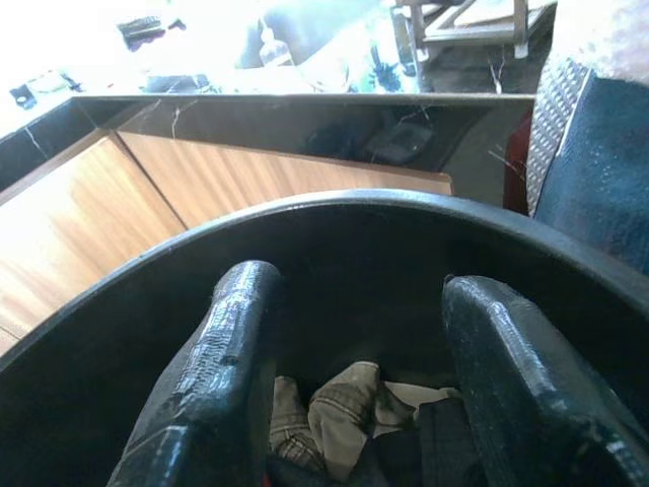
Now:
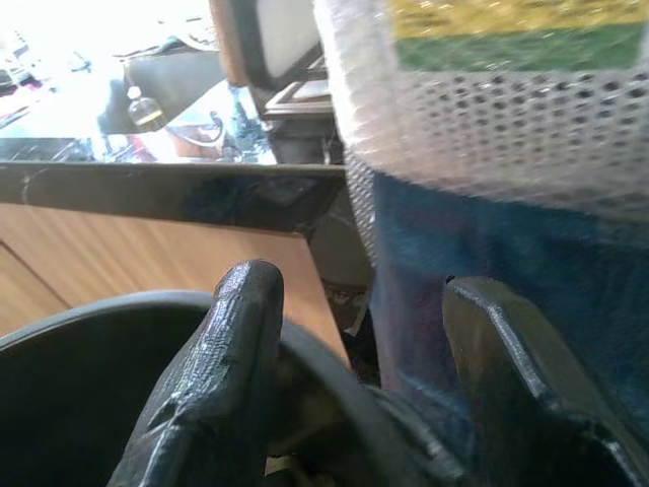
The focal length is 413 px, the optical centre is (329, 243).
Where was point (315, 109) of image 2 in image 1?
[484, 33]
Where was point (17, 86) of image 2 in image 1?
[165, 30]
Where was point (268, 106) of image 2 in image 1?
[427, 32]
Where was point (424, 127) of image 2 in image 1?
out of view
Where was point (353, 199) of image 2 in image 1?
[534, 129]
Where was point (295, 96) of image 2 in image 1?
[458, 21]
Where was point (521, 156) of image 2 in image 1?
out of view
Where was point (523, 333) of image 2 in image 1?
on the gripper
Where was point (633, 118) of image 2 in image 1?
out of view
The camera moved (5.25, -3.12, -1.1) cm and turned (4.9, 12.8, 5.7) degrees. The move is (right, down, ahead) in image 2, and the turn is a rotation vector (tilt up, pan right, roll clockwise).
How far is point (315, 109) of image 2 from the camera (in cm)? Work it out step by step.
In image 1: (484, 33)
Lens distortion: small
Without the rotation = (484, 33) rotated by (-4.9, -12.8, -5.7) degrees = (364, 76)
Disparity in x = 364 - 315 = 49 px
Pixels from centre = 364 - 329 = 35 px
Depth = (focal length · move right - pixels from centre · move ahead) / disparity = (413 · 5.25 - 35 · (-1.1)) / 49 = (2168.25 - (-38.5)) / 49 = 2206.75 / 49 = 45.0 cm
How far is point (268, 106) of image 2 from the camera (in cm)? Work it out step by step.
In image 1: (427, 32)
Lens distortion: small
Without the rotation = (427, 32) rotated by (-4.9, -12.8, -5.7) degrees = (313, 75)
Disparity in x = 313 - 268 = 45 px
Pixels from centre = 313 - 329 = -16 px
Depth = (focal length · move right - pixels from centre · move ahead) / disparity = (413 · 5.25 - (-16) · (-1.1)) / 45 = (2168.25 - 17.6) / 45 = 2150.65 / 45 = 47.8 cm
